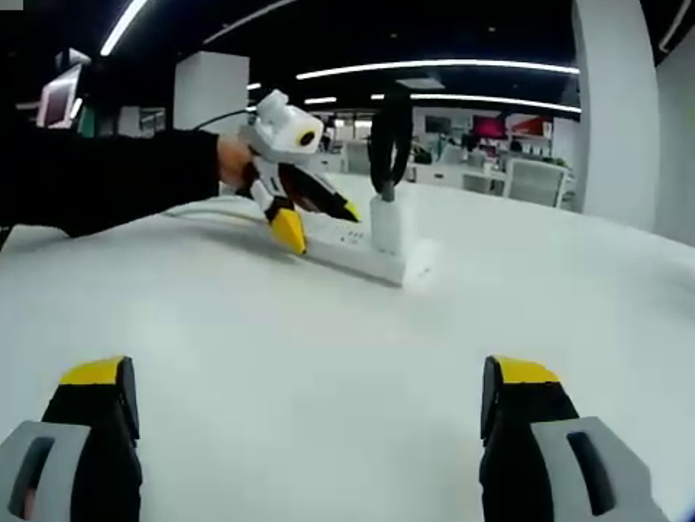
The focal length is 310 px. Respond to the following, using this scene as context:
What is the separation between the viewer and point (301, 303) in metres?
0.234

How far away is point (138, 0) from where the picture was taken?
1.692m

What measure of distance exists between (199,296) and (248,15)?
4.183 meters

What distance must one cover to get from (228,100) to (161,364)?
17.474 ft

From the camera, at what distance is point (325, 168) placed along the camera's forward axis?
2925 mm

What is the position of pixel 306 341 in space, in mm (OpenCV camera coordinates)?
(-25, 50, 184)

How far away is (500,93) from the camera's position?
4.224 m

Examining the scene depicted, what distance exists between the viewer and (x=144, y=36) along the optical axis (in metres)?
2.816

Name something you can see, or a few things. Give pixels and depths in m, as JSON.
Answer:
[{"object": "charger", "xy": [385, 226], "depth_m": 0.265}]

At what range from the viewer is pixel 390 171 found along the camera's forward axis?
247 mm

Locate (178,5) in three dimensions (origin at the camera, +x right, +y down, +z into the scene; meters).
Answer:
(-1.943, -3.049, 2.272)

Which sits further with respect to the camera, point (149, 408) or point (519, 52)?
point (519, 52)

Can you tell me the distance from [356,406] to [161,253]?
0.273m

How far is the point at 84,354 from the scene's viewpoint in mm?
118

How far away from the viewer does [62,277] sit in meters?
0.189

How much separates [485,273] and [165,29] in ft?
15.856

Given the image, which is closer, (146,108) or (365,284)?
(365,284)

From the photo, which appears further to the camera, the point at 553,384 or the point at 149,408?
the point at 149,408
